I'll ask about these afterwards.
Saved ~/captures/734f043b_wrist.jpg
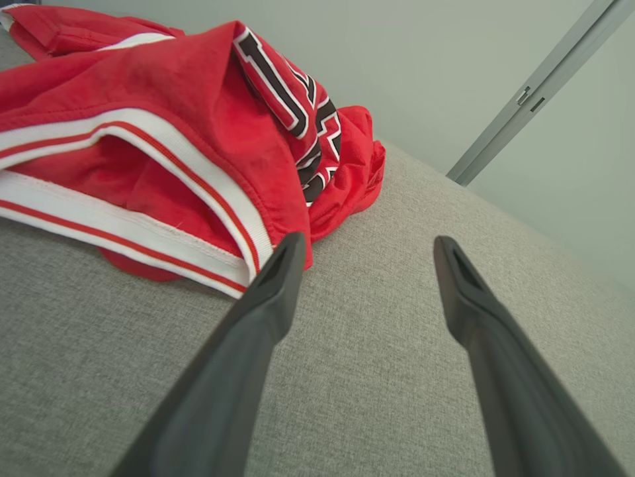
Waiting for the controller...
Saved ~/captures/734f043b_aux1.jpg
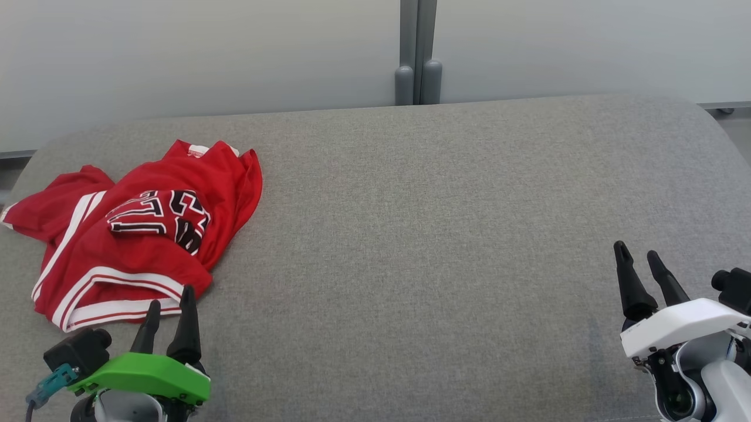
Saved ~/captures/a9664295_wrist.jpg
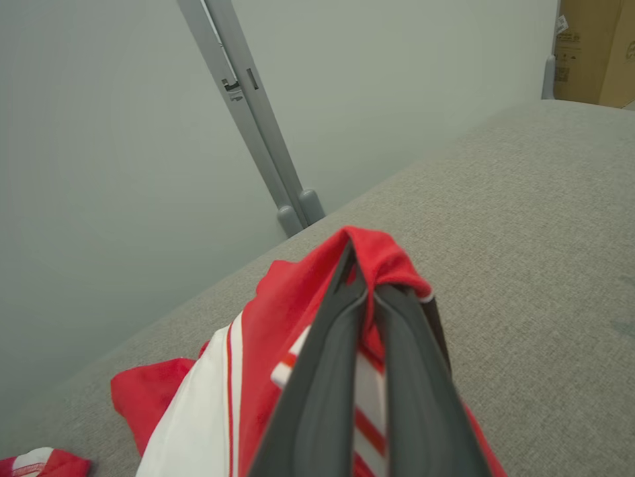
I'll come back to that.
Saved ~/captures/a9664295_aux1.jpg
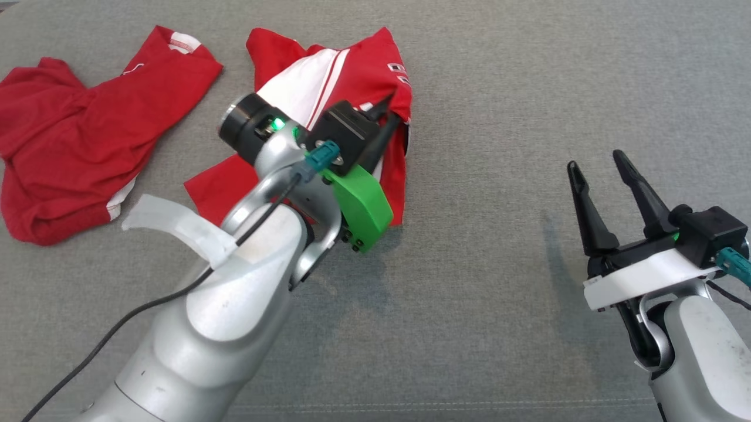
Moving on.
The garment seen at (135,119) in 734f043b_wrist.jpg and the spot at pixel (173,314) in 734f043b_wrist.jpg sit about 0.096 meters from each other.
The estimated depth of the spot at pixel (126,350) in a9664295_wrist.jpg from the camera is 0.333 meters.
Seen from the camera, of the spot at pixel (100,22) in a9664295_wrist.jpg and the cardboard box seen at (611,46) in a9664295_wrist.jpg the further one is the cardboard box seen at (611,46) in a9664295_wrist.jpg.
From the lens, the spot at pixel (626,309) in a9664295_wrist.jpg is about 0.198 meters away.
